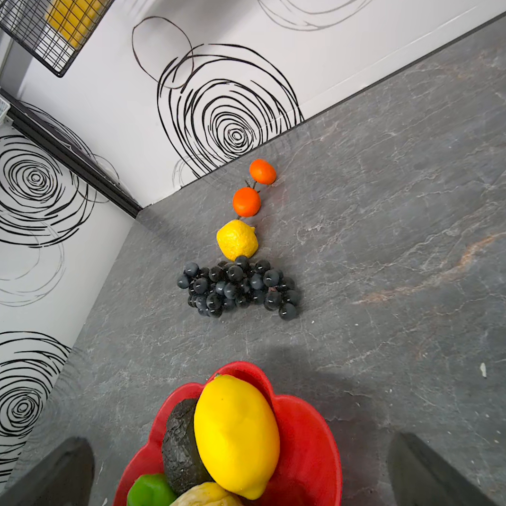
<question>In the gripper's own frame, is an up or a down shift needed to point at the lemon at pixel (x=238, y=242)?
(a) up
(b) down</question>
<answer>b</answer>
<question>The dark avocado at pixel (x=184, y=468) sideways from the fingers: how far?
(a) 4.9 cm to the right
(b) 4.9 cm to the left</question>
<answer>b</answer>
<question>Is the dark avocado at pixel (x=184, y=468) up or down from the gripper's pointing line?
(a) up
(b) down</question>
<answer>b</answer>
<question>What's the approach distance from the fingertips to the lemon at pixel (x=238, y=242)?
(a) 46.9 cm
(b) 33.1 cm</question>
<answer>b</answer>
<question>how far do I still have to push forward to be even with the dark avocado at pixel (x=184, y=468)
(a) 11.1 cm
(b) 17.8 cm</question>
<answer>a</answer>
